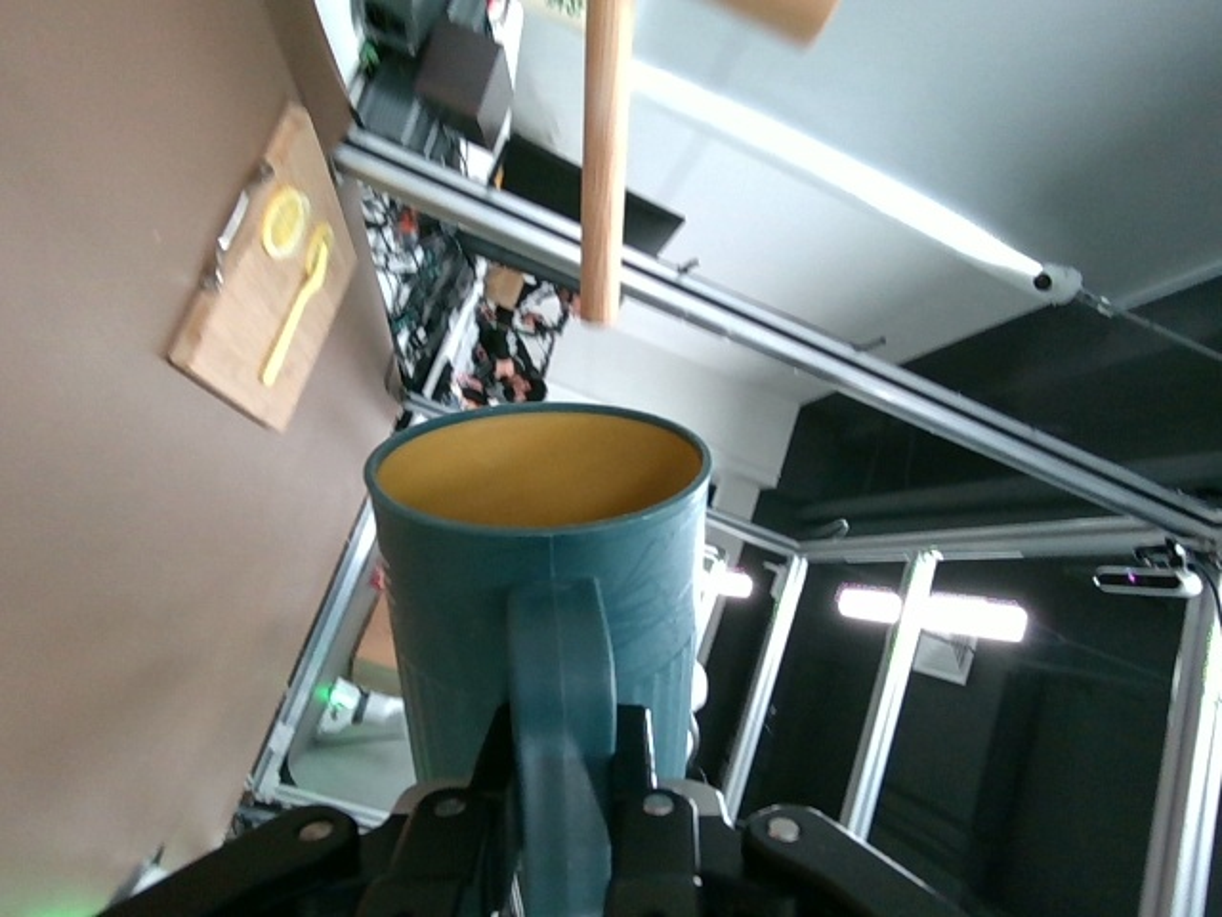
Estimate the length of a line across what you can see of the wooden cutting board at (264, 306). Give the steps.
True size ≈ 24.1 cm
Edge pixels: (224, 397), (327, 168)
Size in the image = √((327 - 224)² + (397 - 168)²) = 251 px
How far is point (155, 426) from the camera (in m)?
0.60
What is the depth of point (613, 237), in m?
0.17
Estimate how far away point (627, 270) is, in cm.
77.1
